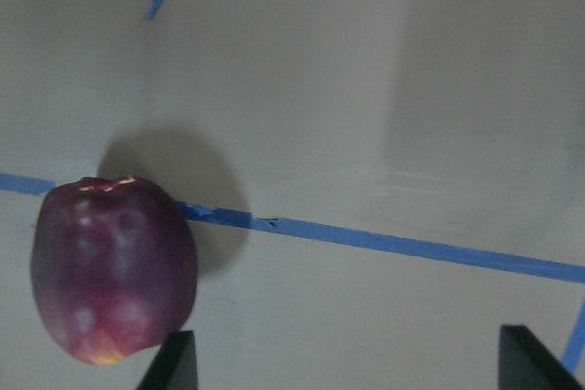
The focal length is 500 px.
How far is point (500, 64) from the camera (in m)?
0.237
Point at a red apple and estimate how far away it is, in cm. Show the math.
Position in the image: (114, 255)
Opposite edges: (114, 180), (114, 362)
Span in pixels = 362 - 180 = 182 px
Physical span ~ 8.4 cm
Depth = focal length * physical span / span in pixels = 500 * 8.4 / 182 = 23.1 cm
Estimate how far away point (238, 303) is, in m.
0.288
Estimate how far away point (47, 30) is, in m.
0.250
